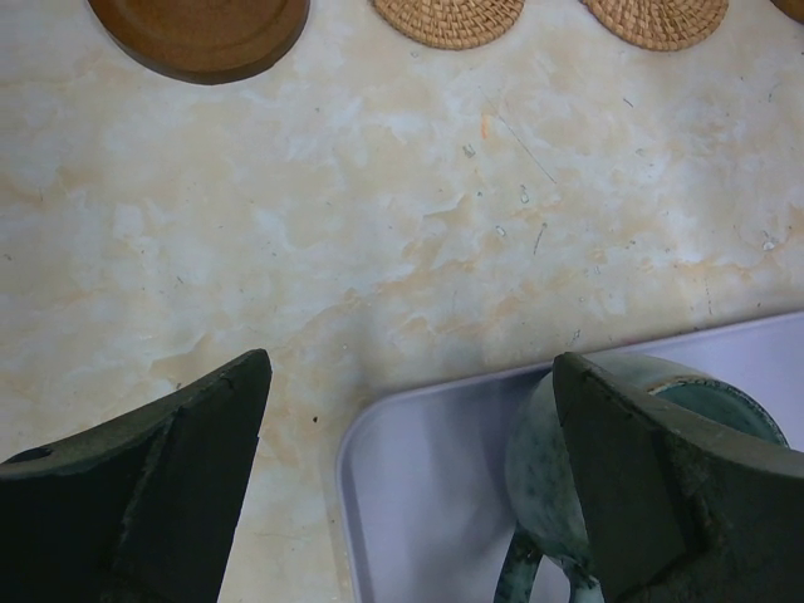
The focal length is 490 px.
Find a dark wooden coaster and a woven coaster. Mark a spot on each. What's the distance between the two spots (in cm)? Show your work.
Dark wooden coaster: pixel (191, 40), depth: about 24.0 cm
Woven coaster: pixel (440, 24), depth: about 26.8 cm
Offset in the image plane: about 12.7 cm
Depth offset = 26.8 - 24.0 = 2.8 cm
Total distance = sqrt(offset in the image plane^2 + depth offset^2) = sqrt(12.7^2 + 2.8^2) = 13.0 cm
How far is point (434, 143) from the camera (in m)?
0.263
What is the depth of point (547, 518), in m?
0.180
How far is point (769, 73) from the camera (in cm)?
30.7
